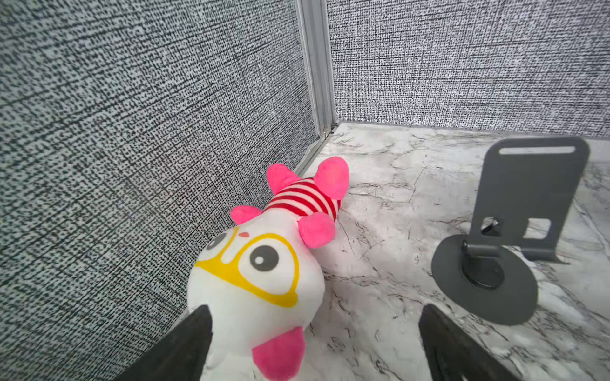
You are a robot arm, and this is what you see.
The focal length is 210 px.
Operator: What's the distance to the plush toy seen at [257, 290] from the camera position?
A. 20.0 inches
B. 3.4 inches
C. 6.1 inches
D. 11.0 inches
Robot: C
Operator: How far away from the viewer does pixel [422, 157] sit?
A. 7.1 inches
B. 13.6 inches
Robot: B
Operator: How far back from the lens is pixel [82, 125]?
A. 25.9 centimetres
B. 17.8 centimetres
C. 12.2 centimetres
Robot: B
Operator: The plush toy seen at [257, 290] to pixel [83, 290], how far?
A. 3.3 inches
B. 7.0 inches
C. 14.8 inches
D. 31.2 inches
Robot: B
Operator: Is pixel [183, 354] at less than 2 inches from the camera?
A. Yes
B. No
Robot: B
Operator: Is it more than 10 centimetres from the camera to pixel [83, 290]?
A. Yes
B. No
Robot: A
